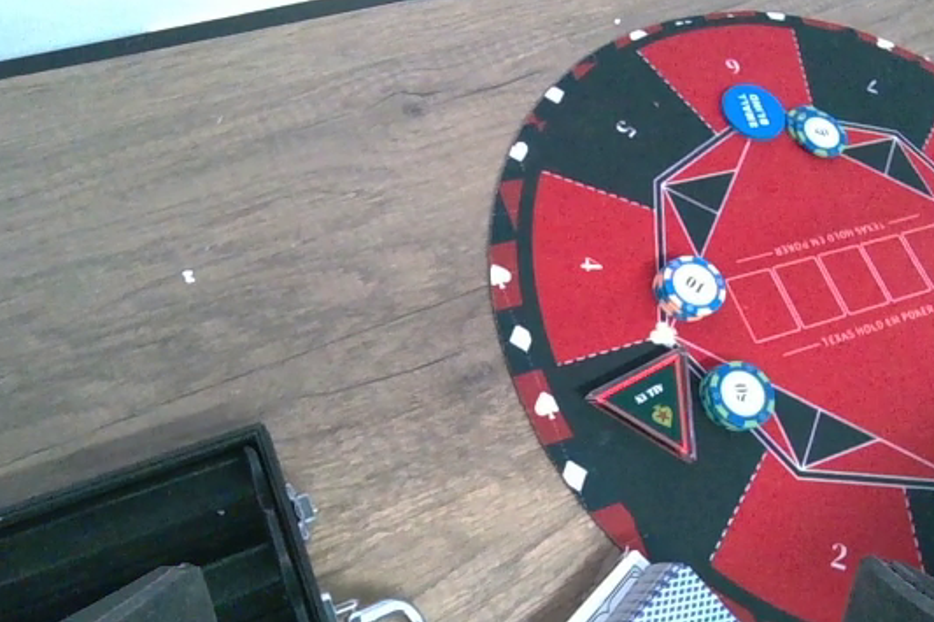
Is it the black case at [209, 505] or the blue disc at [750, 107] that's farther from the camera? -> the blue disc
I'd like to know the width of the blue disc at [750, 107]. [cm] -> roughly 4.9 centimeters
In three-dimensional space, how far apart are the black case at [209, 505] and the blue disc at [750, 107]? [cm] -> roughly 44.0 centimeters
